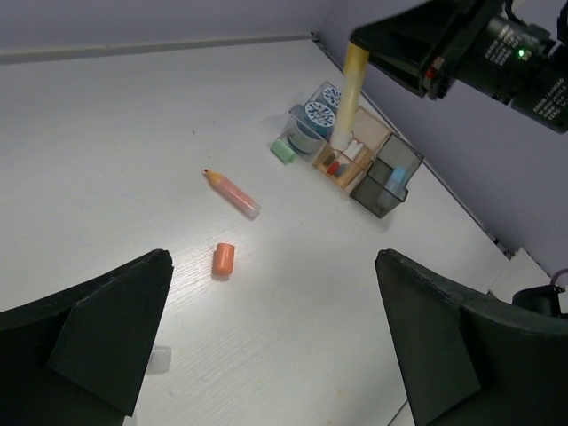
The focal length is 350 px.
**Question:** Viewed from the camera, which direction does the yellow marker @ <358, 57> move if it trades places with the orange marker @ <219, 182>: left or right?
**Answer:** Left

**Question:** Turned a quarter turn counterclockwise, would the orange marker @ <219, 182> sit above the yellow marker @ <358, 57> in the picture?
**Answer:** No

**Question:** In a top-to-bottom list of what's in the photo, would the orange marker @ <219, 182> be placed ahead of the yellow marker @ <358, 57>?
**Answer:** No

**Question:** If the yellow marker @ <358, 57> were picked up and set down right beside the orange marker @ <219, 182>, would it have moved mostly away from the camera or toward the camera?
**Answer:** Away from the camera

